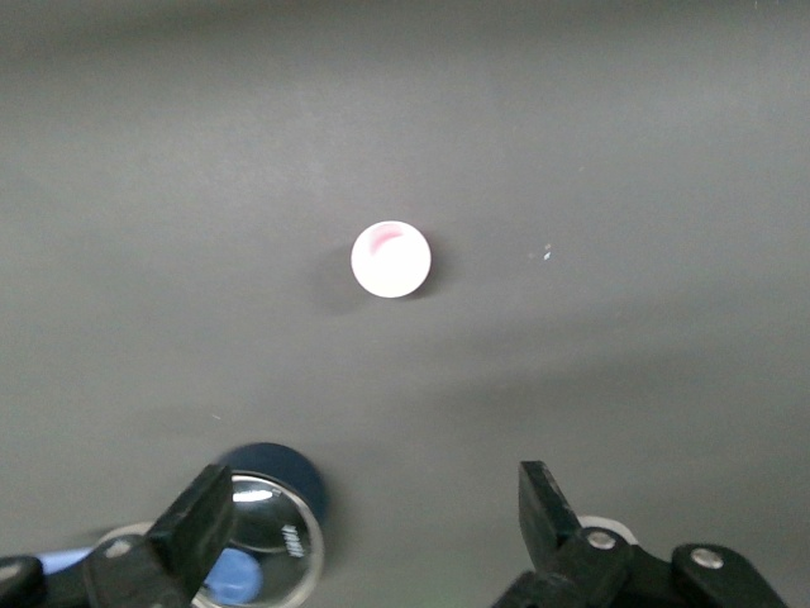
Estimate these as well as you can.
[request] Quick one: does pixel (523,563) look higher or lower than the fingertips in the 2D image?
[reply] Pixel (523,563) is lower in the 2D image.
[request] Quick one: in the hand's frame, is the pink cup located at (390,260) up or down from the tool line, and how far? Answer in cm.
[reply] A correction of 8.3 centimeters up.
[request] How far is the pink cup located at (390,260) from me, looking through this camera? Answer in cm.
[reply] The pink cup located at (390,260) sits about 52.8 centimeters away.
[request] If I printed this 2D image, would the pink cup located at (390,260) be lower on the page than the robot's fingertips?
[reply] No.
